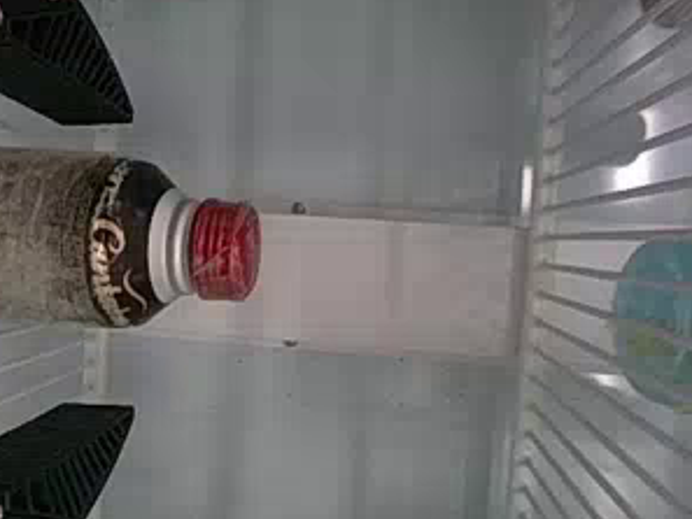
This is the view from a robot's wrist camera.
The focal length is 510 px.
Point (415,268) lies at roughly 33 cm from the camera.
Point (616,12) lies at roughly 25 cm from the camera.
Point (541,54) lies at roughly 31 cm from the camera.
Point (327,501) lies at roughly 35 cm from the camera.
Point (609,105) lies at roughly 26 cm from the camera.
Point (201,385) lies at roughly 35 cm from the camera.
